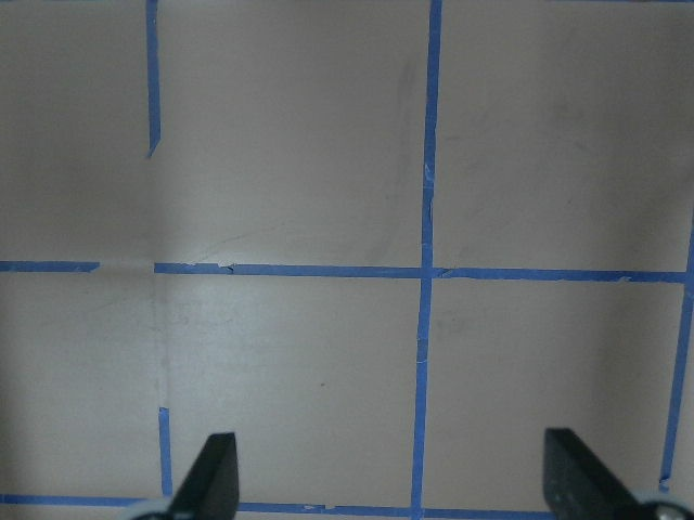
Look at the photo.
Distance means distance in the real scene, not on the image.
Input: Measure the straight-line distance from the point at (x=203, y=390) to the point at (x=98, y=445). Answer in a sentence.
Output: I get 0.122 m.
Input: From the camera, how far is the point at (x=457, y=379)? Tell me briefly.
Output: Roughly 0.472 m from the viewpoint.
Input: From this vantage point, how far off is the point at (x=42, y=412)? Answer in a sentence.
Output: It's 0.489 m away.
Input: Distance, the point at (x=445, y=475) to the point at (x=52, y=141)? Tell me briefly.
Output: About 0.478 m apart.
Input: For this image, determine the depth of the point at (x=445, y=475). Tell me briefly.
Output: Maybe 0.488 m.
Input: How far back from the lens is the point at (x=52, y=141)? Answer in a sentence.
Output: I'd estimate 0.449 m.
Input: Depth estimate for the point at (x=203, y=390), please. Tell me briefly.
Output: Roughly 0.481 m from the viewpoint.
